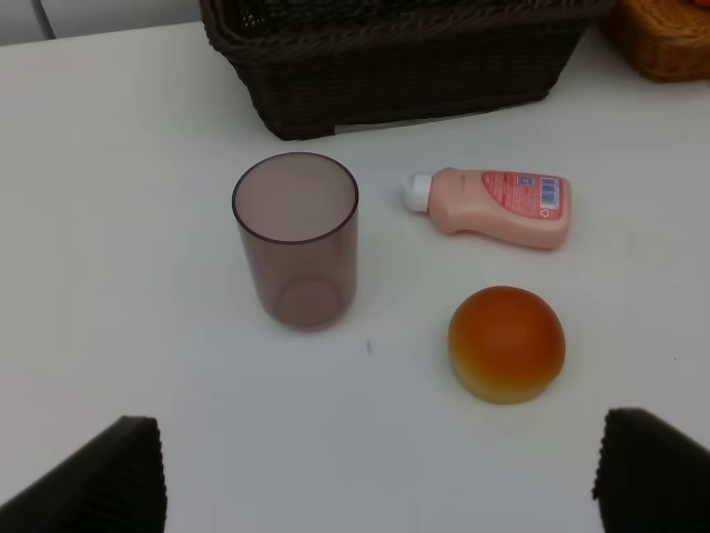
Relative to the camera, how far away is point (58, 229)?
1.564 ft

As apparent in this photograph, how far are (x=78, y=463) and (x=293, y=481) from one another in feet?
0.96

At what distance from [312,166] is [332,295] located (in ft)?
0.25

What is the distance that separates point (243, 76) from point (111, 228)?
0.14 metres

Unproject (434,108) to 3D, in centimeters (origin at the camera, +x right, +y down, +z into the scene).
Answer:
(5.8, -12.9, 53.2)

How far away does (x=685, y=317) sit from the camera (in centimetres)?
43.6

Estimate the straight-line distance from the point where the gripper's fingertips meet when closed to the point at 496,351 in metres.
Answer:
0.26

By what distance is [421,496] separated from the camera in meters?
0.37

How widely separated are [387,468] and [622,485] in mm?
271

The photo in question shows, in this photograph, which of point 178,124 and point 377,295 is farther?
point 178,124

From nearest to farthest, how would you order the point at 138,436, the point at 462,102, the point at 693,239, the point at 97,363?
1. the point at 138,436
2. the point at 97,363
3. the point at 693,239
4. the point at 462,102

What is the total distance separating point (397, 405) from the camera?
0.40m

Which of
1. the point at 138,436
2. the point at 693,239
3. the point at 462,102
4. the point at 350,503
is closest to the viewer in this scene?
the point at 138,436

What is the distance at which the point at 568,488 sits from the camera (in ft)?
1.21

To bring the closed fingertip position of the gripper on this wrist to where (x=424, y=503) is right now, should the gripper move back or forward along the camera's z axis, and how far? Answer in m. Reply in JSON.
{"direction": "forward", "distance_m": 0.241}

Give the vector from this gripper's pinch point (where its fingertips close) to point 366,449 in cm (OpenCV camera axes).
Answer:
(0.0, 7.1, 25.9)

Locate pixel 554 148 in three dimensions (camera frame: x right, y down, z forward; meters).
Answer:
(0.151, -0.096, 0.528)

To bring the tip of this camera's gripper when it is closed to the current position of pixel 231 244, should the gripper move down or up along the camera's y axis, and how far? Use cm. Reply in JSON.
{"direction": "up", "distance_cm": 4.9}

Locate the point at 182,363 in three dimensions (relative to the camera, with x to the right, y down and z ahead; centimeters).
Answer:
(-11.0, 5.7, 41.5)

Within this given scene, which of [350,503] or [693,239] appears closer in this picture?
[350,503]

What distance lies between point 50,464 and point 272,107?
27.8 cm

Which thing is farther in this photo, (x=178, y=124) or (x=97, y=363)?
(x=178, y=124)

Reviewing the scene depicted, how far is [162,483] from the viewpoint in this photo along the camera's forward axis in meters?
0.12

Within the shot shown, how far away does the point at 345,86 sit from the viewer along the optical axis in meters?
0.49

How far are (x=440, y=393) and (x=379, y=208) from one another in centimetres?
15.2

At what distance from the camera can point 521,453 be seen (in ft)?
1.25

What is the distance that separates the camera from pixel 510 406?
0.40m
